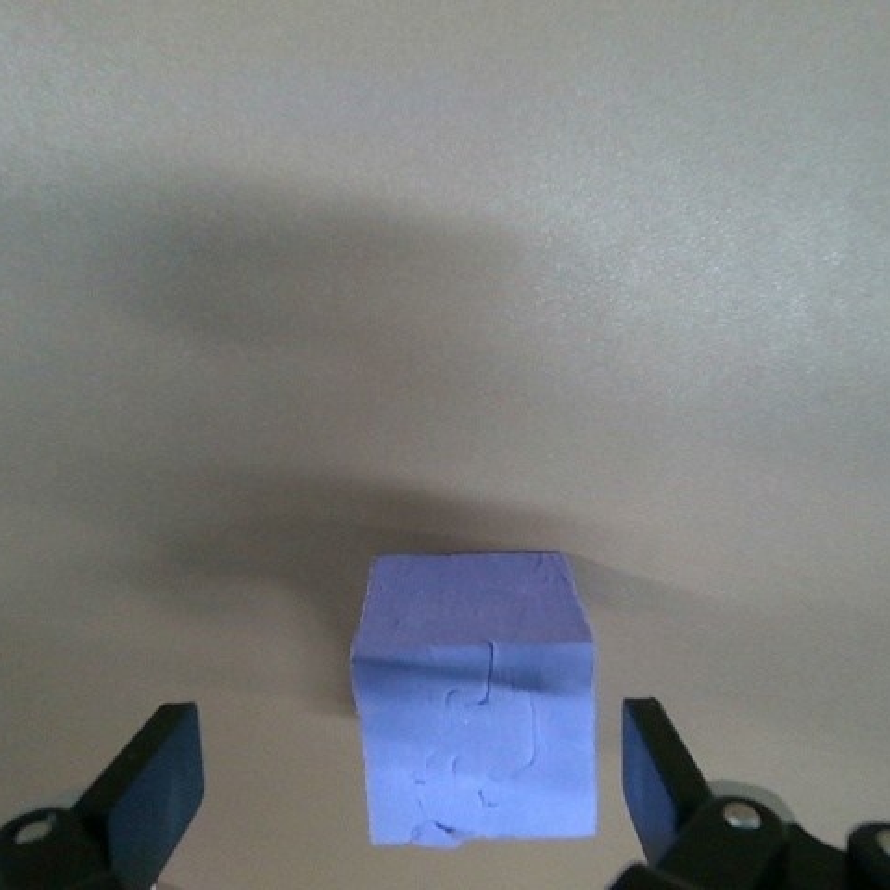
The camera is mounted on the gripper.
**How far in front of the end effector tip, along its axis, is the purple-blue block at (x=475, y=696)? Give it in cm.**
1.7 centimetres

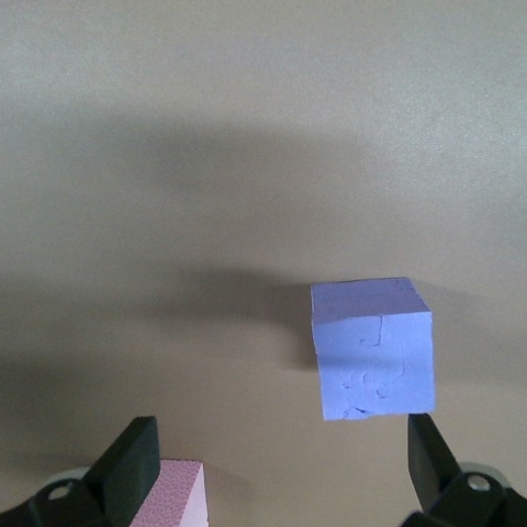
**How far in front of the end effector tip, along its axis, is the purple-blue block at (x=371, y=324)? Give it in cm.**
5.6 centimetres

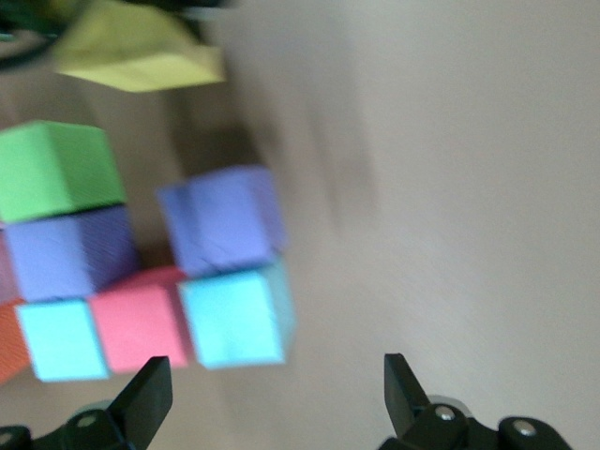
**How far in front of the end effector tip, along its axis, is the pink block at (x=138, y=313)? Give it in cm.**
8.7 centimetres

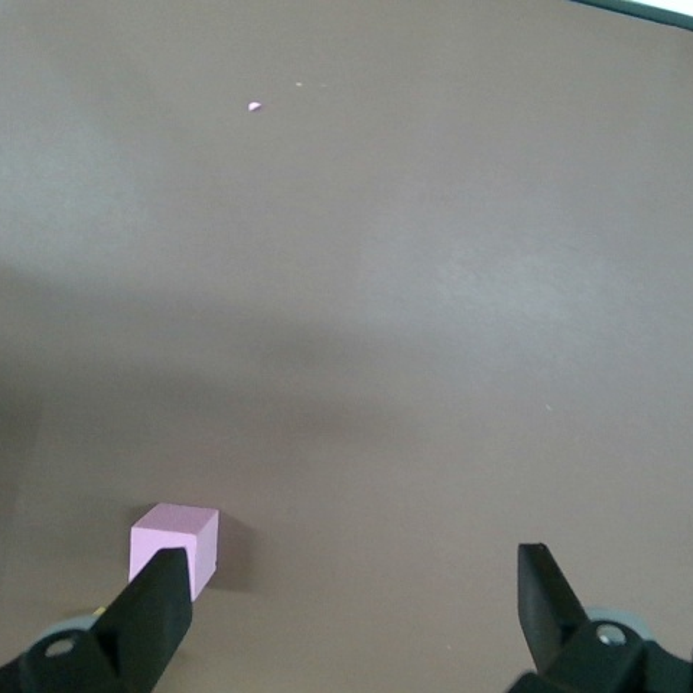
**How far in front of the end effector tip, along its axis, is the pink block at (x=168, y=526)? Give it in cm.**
32.2 centimetres

